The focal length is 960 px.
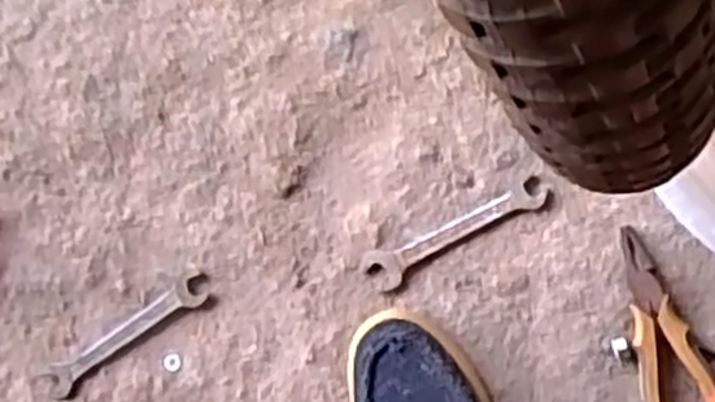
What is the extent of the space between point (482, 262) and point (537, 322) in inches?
2.43

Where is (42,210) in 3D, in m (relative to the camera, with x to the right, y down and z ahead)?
(-0.252, 0.009, 0.804)

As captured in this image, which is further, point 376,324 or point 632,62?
point 376,324

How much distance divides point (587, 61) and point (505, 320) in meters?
0.549

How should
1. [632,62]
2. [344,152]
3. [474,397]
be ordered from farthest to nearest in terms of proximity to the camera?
[344,152]
[474,397]
[632,62]

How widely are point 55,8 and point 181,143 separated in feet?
0.485

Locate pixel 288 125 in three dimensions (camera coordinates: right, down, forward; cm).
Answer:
(-5.2, -5.8, 75.4)

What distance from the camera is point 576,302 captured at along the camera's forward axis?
700 mm

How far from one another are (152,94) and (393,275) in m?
0.238

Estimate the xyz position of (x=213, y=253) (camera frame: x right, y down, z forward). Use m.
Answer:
(-0.112, 0.042, 0.771)

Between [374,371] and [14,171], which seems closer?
[374,371]

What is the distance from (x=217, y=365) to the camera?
768mm

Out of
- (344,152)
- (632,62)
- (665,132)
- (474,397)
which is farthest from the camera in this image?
(344,152)

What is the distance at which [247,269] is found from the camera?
0.766m

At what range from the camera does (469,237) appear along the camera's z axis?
0.723 meters

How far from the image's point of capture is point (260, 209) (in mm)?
763

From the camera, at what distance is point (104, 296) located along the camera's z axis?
2.609 ft

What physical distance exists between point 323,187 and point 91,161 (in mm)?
190

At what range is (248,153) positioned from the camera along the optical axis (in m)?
0.760

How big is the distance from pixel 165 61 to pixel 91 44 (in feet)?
0.204

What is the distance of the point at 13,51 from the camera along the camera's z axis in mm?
802

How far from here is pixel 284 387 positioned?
2.468 ft

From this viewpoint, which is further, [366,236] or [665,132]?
[366,236]
